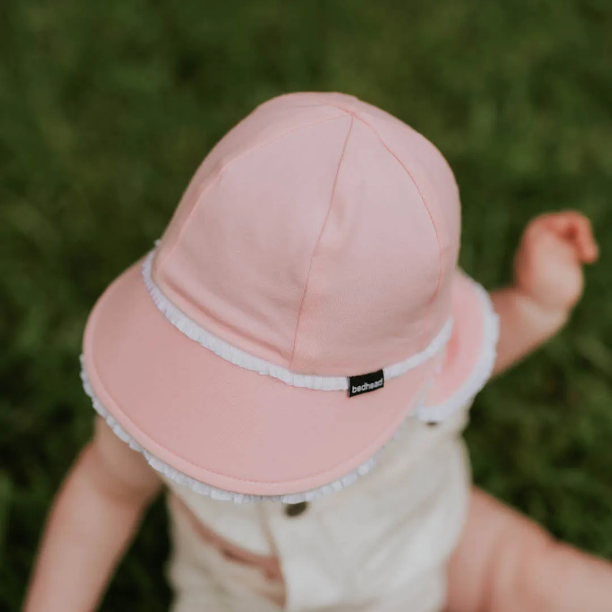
Q1. how far away is the hat crown from the camera in this shot
I need it in inches. Format: JSON
A1. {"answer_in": 22.5}

Q2. Give me the longest visible dimension of the hat brim. I need it in inches. Format: JSON
A2. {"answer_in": 7.5}

Q3. What's the minimum gripper opening that fits around the pink sun hat (inches)? Format: JSON
A3. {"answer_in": 6.7}

Q4. width check, the hat crown vs 8 inches: is it wider
Format: JSON
A4. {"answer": false}

Q5. Depth to the pink sun hat, please. I need it in inches. Format: JSON
A5. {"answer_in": 23.0}

